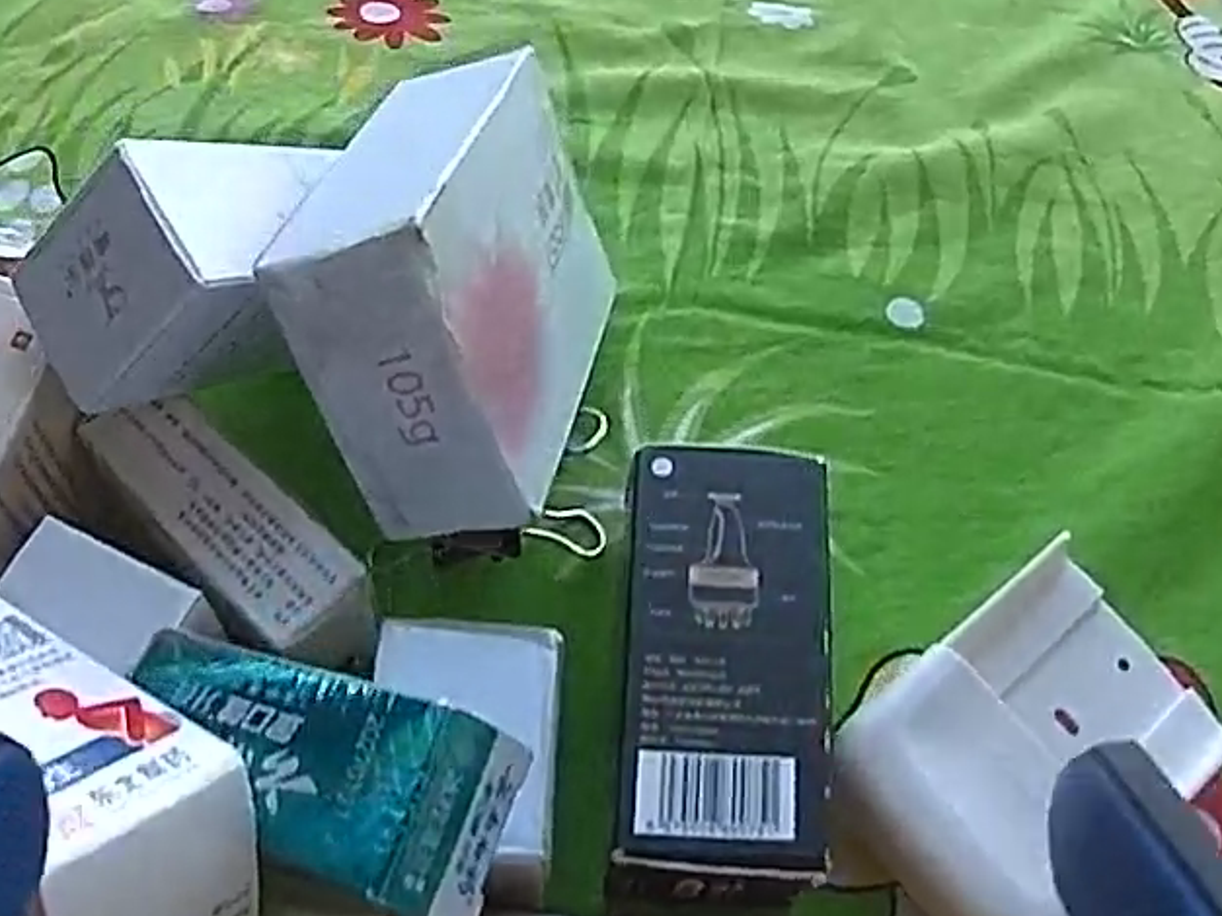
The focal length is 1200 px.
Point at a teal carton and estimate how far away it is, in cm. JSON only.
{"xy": [338, 766], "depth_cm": 16.5}
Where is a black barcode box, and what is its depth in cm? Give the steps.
Position in the image: (722, 679)
Endpoints: (620, 678), (832, 689)
Apparent size = √((832 - 620)² + (689 - 678)²) = 212 px
Physical size ≈ 3.8 cm
Distance from the camera = focal length × physical size / apparent size = 1200 × 3.8 / 212 = 21.5 cm
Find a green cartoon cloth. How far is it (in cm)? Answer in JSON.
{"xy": [922, 114], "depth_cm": 34.2}
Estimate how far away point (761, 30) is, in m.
0.363
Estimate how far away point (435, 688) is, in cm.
20.4
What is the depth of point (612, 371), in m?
0.290
